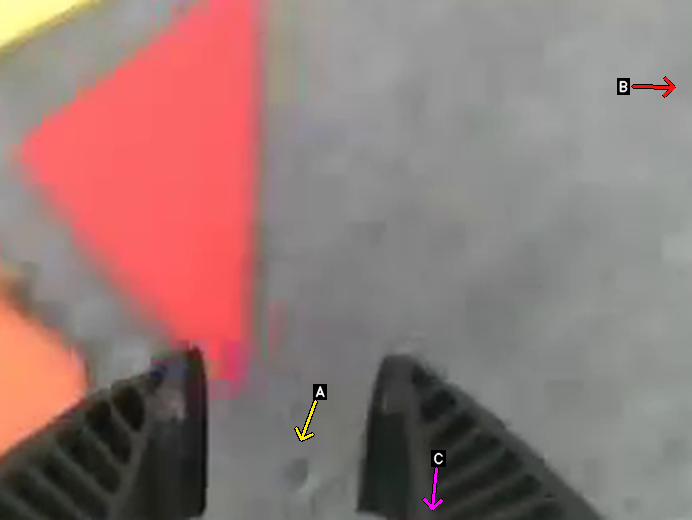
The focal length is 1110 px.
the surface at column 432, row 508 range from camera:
104 millimeters
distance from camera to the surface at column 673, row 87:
279 millimeters
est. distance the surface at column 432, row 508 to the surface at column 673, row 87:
201 millimeters
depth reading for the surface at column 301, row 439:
234 millimeters
